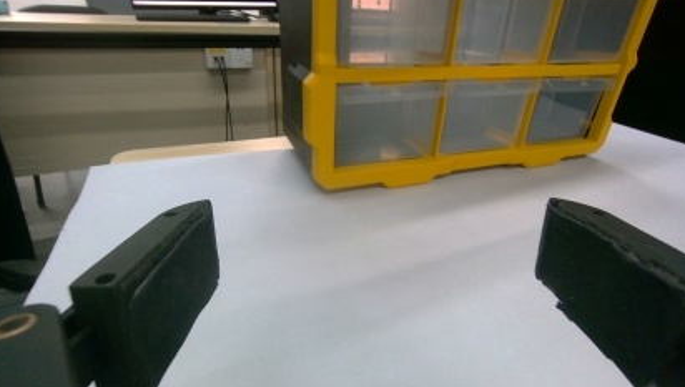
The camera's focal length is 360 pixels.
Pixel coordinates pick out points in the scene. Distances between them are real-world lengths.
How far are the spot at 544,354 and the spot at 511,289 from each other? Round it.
about 0.05 m
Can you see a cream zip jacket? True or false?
false
